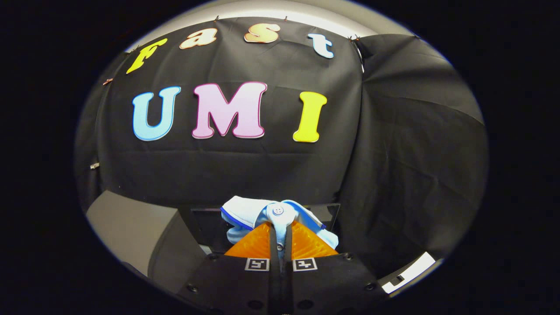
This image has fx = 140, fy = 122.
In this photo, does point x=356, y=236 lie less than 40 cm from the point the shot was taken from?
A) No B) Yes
A
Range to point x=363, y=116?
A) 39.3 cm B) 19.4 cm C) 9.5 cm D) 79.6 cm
D
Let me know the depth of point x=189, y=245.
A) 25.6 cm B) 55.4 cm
A
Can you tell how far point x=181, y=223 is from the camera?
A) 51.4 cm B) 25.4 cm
B
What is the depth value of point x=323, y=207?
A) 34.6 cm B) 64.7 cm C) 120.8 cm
A
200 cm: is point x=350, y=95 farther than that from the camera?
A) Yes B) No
B
